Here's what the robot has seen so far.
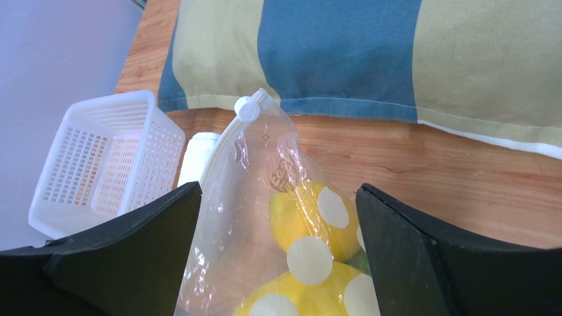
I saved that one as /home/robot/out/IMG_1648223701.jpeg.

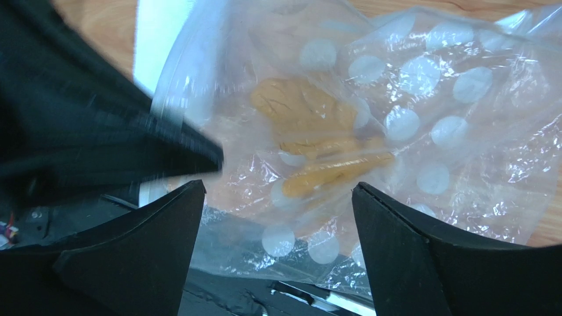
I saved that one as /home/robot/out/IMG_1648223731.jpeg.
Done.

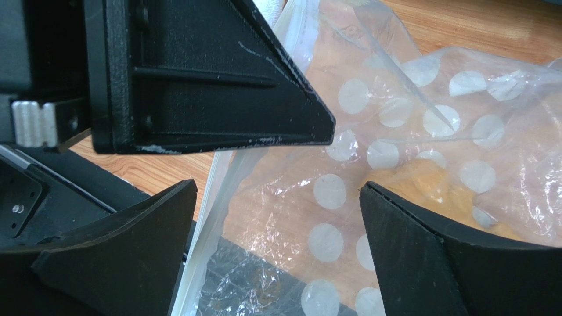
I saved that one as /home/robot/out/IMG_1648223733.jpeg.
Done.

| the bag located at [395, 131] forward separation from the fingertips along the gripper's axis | 10.6cm |
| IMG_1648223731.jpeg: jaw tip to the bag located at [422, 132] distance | 17.7cm |
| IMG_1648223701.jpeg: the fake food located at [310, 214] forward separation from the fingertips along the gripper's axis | 0.8cm |
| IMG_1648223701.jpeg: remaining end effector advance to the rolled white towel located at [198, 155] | 17.9cm |
